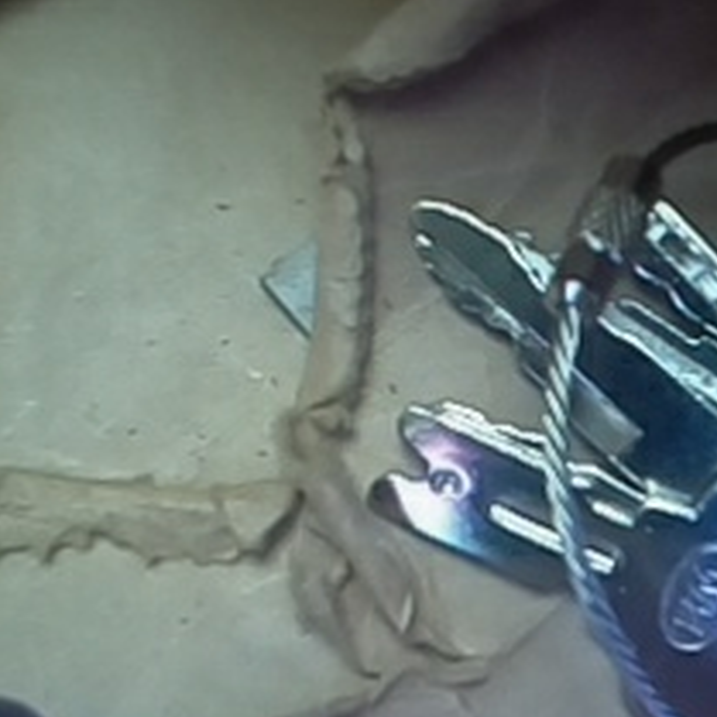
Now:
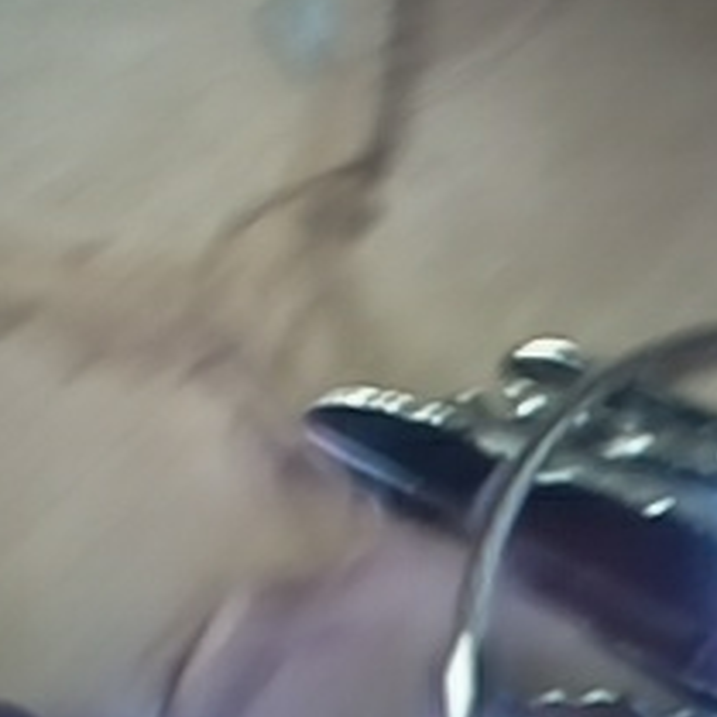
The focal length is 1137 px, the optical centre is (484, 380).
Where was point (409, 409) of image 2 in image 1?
moved
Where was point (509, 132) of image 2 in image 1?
[452, 355]
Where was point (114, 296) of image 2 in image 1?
[173, 508]
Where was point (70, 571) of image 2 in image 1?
out of view
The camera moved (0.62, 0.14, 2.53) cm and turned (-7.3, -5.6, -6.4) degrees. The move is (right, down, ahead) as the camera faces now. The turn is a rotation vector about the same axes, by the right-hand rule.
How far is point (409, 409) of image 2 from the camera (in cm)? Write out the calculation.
Match in image 1: it moved, so can't triangulate
Depth ≈ 6.9 cm
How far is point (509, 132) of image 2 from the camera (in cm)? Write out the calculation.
Match in image 1: (452, 355)
Lens distortion: small
Without the rotation = (452, 355) rotated by (7.3, 5.6, 6.4) degrees = (575, 212)
Shift in y = 212 − 132 = 80 px
Pixels from centre = 212 − 380 = -168 px
Depth = (focal length × move down − pixels from centre × move ahead) / shift = (1137 × 0.14 − (-168) × 2.53) / 80 = (159.18 − (-425.04)) / 80 = 584.22 / 80 = 7.3 cm
